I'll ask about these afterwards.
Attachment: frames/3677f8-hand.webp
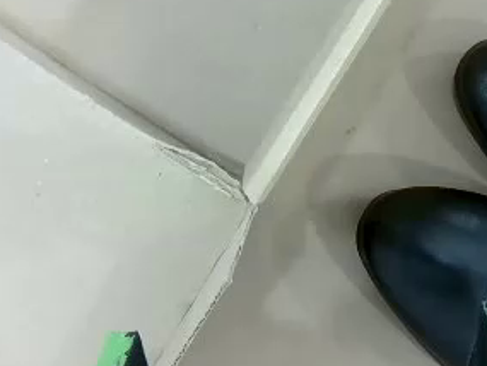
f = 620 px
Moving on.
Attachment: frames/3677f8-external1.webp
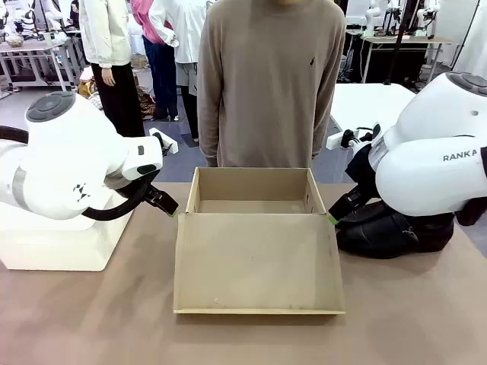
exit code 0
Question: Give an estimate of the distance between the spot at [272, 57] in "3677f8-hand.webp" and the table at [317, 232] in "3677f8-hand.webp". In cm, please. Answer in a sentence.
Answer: Taking depth into account, the spot at [272, 57] in "3677f8-hand.webp" and the table at [317, 232] in "3677f8-hand.webp" are 8.3 centimeters apart.

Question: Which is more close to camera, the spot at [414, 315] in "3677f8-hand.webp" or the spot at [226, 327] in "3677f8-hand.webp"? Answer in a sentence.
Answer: Checking the spot at [414, 315] in "3677f8-hand.webp" against the spot at [226, 327] in "3677f8-hand.webp", the one with less depth is the spot at [414, 315] in "3677f8-hand.webp".

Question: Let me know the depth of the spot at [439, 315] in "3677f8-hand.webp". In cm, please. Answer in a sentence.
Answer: From where the picture was taken, the spot at [439, 315] in "3677f8-hand.webp" is about 23.6 centimeters away.

